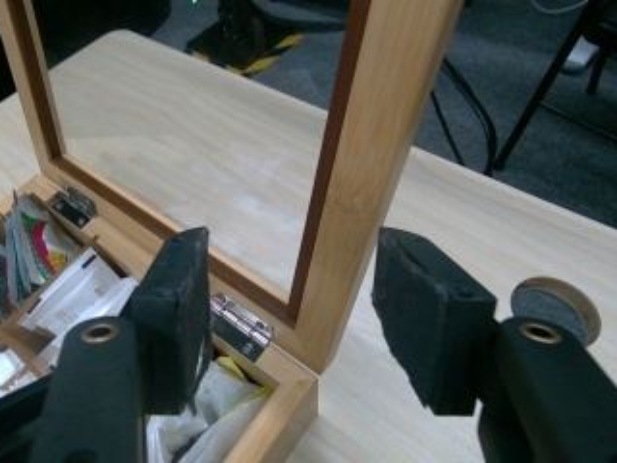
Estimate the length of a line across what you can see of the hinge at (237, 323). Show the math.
Actual size ~ 1.8 cm
Opposite edges: (225, 341), (246, 311)
Apparent size = sqrt((246 - 225)**2 + (341 - 311)**2) = 37 px
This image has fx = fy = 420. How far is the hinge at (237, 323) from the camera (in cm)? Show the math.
Distance from the camera = focal length * actual size / apparent size = 420 * 1.8 / 37 = 20.4 cm
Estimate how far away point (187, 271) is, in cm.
8.1
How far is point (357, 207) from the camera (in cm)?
13.1
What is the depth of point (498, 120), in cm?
120.2
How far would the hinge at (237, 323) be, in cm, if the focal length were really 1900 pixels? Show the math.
Distance from the camera = focal length * actual size / apparent size = 1900 * 1.8 / 37 = 92.4 cm
